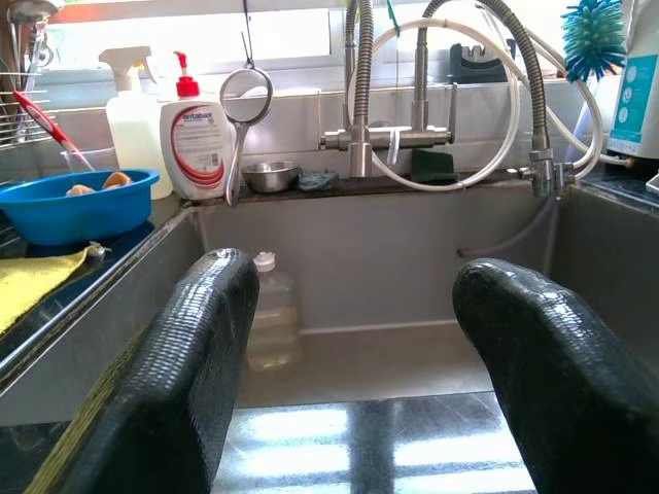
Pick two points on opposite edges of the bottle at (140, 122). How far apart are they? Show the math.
Physical size ≈ 7.0 cm
Edge pixels: (110, 127), (159, 120)
Apparent size = √((159 - 110)² + (127 - 120)²) = 49 px
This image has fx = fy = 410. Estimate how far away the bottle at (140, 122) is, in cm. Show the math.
Distance from the camera = focal length · physical size / apparent size = 410 · 7.0 / 49 = 58.6 cm
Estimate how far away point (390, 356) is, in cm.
59.2
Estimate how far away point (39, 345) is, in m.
0.255
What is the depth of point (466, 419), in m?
0.171
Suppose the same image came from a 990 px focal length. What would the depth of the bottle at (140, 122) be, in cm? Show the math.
Distance from the camera = focal length · physical size / apparent size = 990 · 7.0 / 49 = 141.4 cm
